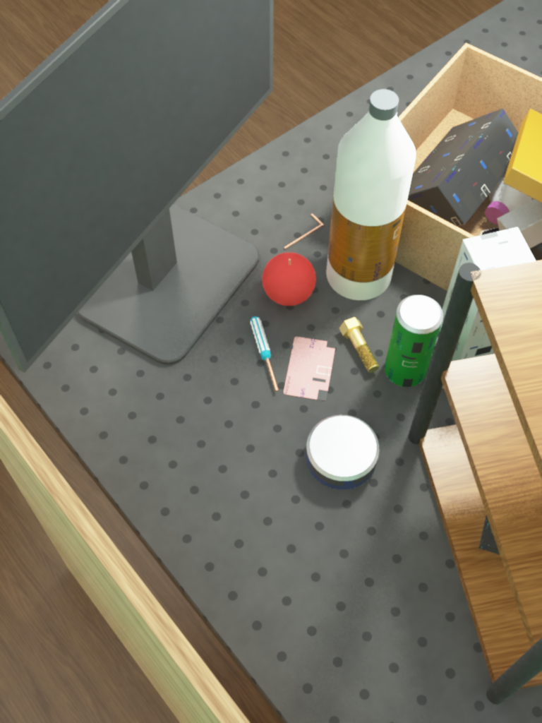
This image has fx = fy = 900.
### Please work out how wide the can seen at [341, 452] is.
approx. 8.4 centimeters

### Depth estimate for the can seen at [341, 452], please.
approx. 105.0 centimeters

